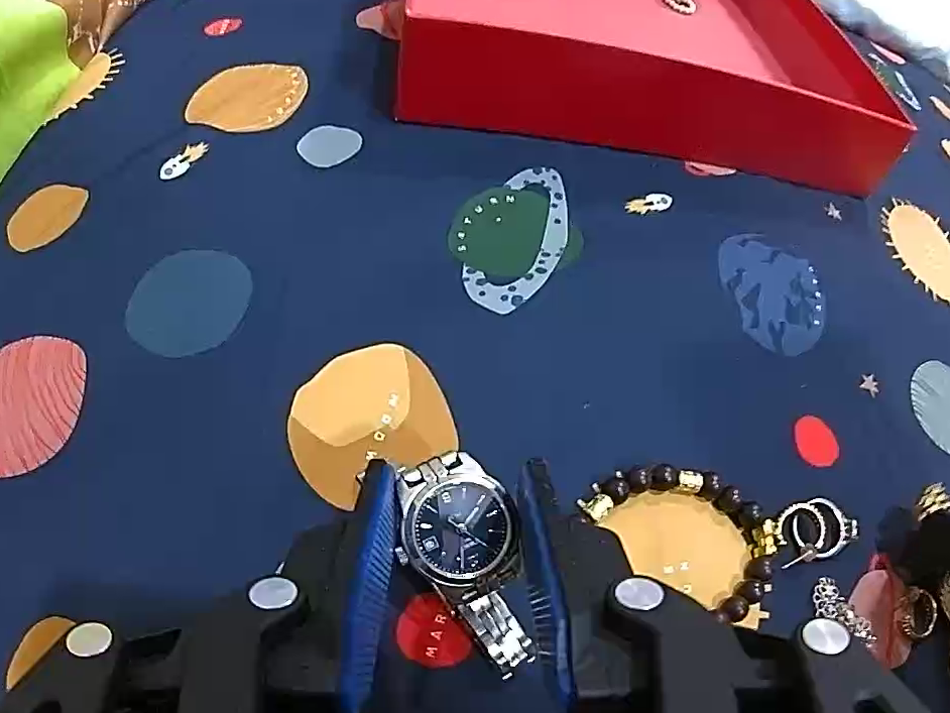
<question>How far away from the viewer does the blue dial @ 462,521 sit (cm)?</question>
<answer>Estimated at 12.0 cm.</answer>
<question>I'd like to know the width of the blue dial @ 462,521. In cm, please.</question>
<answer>About 2.0 cm across.</answer>
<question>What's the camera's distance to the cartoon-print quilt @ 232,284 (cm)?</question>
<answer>I'd estimate 18.4 cm.</answer>
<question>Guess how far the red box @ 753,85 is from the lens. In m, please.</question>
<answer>I'd say 0.214 m.</answer>
